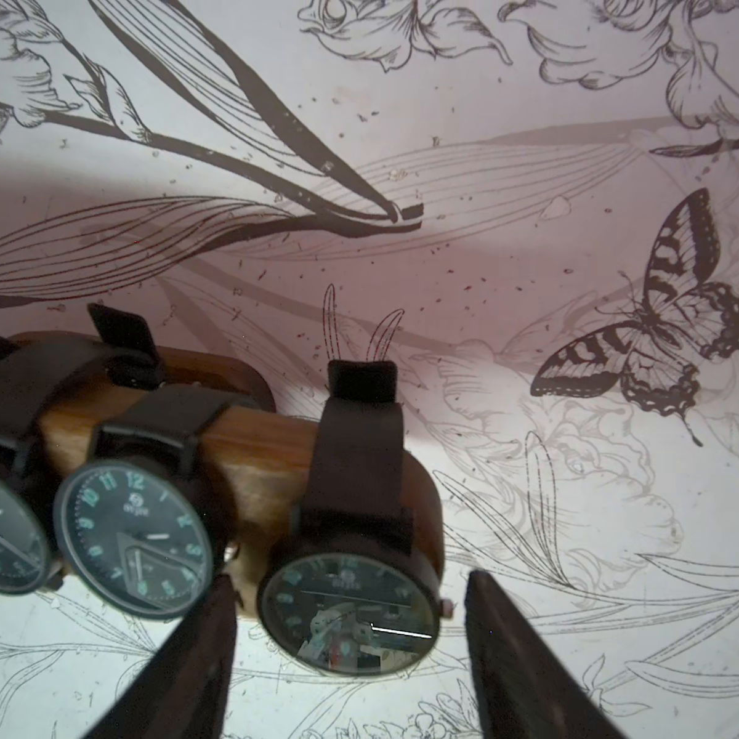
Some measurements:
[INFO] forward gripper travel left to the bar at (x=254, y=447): 1.3 cm
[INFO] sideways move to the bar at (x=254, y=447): 2.2 cm left
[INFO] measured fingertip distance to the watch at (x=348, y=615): 0.5 cm
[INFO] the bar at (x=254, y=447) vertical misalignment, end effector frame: 3.0 cm up
